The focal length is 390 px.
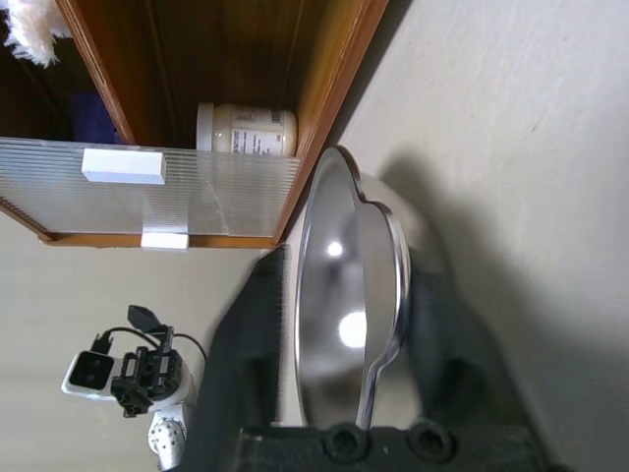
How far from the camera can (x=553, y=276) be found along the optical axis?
102mm

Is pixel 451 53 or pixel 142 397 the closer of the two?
pixel 451 53

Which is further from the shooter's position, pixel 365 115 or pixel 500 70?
pixel 365 115

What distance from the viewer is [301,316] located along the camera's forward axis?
234mm

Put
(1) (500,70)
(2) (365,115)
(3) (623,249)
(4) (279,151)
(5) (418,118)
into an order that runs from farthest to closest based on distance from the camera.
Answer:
(4) (279,151)
(2) (365,115)
(5) (418,118)
(1) (500,70)
(3) (623,249)

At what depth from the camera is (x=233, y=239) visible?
0.556 metres

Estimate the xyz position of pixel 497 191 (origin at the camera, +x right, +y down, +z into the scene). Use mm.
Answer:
(59, -14, 121)

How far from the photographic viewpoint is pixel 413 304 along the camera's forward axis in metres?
0.086

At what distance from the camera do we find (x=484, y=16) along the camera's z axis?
0.127 meters

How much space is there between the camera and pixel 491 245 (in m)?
0.124

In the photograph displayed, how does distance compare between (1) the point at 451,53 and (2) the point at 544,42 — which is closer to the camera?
(2) the point at 544,42

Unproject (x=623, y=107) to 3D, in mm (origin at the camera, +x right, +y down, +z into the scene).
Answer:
(69, -28, 85)

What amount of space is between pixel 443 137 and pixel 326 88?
4.46 inches

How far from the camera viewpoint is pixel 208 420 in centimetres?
6.1

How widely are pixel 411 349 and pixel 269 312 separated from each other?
31 millimetres

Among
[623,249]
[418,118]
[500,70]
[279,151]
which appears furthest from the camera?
[279,151]

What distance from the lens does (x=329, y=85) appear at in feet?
0.774

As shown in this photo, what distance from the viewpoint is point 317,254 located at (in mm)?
220

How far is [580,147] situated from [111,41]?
0.280 m

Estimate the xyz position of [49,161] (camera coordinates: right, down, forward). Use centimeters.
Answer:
(-21.5, -6.1, 31.8)

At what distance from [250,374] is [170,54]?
0.463 meters

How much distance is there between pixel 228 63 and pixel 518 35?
409 mm

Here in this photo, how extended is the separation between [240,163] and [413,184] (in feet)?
0.697
